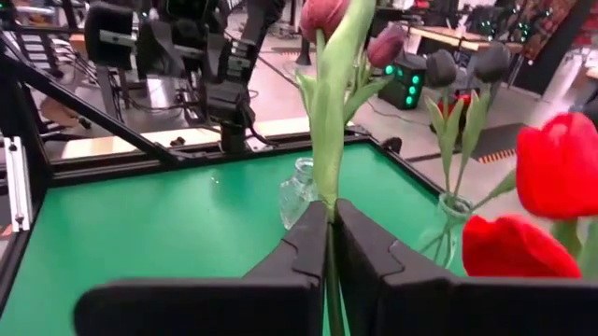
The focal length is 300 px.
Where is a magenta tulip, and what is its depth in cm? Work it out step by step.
Location: (385, 48)
Edges: (370, 63), (403, 30)
Apparent size = sqrt((403 - 370)^2 + (63 - 30)^2) = 47 px
True size ≈ 5.0 cm
Depth = focal length * true size / apparent size = 300 * 5.0 / 47 = 31.9 cm
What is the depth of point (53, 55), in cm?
157.9
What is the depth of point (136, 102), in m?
2.604
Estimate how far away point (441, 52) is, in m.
0.377
